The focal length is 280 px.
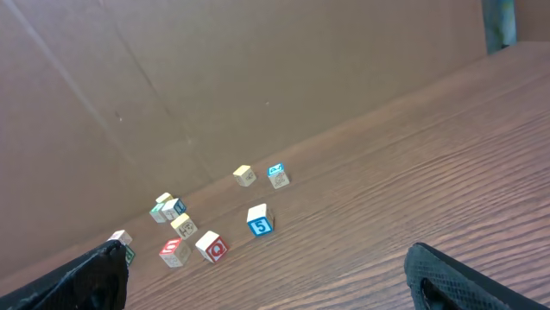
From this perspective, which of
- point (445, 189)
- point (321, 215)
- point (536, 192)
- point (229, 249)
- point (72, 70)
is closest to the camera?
point (536, 192)

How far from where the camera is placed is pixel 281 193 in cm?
48.1

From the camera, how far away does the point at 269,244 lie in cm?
38.5

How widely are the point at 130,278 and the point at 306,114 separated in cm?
45.3

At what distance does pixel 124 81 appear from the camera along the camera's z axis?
0.557 m

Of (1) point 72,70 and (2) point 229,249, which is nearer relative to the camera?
(2) point 229,249

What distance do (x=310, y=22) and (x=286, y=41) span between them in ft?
0.191

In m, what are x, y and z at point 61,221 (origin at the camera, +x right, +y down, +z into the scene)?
(-0.533, 0.166, 0.691)

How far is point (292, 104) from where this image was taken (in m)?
0.601

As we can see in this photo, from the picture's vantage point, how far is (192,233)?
0.497 metres

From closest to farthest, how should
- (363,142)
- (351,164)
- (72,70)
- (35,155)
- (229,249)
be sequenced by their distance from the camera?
(229,249), (351,164), (363,142), (72,70), (35,155)

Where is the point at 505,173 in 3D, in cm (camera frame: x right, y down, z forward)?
(25.6, 2.1, 31.0)

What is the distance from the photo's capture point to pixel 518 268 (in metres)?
0.227

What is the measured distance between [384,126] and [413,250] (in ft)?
1.516

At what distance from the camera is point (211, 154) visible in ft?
2.086

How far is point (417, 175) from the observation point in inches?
14.58

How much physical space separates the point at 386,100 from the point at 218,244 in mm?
456

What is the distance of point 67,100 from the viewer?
0.565m

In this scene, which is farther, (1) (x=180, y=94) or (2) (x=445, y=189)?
(1) (x=180, y=94)

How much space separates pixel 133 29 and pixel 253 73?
238 millimetres

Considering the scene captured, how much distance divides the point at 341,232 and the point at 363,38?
39.8 centimetres

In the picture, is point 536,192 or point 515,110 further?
point 515,110

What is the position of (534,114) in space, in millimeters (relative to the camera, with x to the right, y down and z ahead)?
(345, -54, 370)
